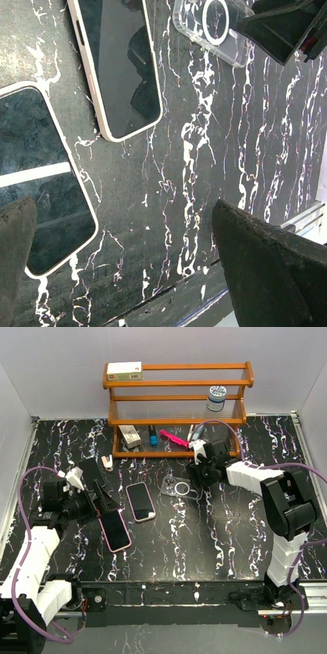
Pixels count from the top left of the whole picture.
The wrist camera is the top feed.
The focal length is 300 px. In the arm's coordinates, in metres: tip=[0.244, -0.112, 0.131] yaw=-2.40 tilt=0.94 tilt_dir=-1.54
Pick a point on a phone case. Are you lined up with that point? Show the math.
Phone case: at (213, 24)
Where the gripper would land if lowered vertically: (34, 167)
Gap right in the picture ≈ 0.234 m
Gap up in the picture ≈ 0.141 m
Picture right, in the arm's axes = (cos(yaw), sin(yaw)) = (cos(-2.40), sin(-2.40)) = (-0.737, -0.675)
Picture up, in the arm's axes = (-sin(yaw), cos(yaw)) = (0.675, -0.737)
Move = gap right * picture right + gap up * picture up = 0.234 * (-0.737, -0.675) + 0.141 * (0.675, -0.737) = (-0.077, -0.262) m
Target = tip + move = (0.244, -0.112) + (-0.077, -0.262) = (0.167, -0.374) m
Distance to move = sqrt((-0.077)^2 + (-0.262)^2) = 0.273 m
Lined up (within 0.02 m)? 0.273 >= 0.02, so no
